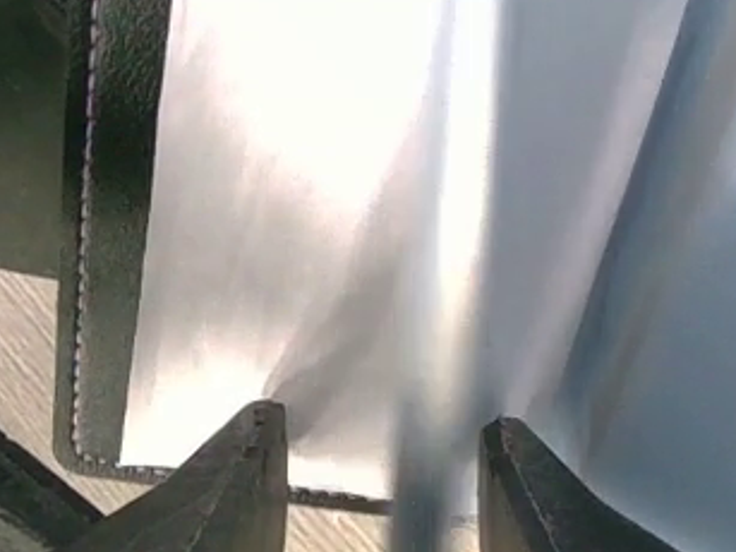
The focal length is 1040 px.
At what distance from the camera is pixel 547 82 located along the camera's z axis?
0.126 meters

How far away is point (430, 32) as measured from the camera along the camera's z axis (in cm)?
12.2

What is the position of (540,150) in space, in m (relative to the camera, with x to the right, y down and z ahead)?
(0.022, -0.016, 0.129)

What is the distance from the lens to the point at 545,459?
0.117 m

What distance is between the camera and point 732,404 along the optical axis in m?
0.130

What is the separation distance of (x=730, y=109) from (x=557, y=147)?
0.021m

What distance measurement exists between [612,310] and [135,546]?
3.02 inches

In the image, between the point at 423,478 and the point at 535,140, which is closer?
the point at 535,140

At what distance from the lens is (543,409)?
149mm

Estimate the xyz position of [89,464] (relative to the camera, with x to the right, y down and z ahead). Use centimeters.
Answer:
(-4.0, 2.7, 15.1)

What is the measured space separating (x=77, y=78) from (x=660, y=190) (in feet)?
0.240

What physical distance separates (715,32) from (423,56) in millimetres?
35

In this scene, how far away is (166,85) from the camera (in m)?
0.123

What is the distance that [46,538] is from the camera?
102 mm

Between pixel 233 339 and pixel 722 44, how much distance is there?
0.073 meters

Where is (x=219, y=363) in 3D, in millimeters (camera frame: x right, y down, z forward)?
(-20, 12, 143)

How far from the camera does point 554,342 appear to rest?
14.3cm

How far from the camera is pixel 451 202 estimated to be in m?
0.132

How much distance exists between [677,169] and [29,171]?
0.095 m
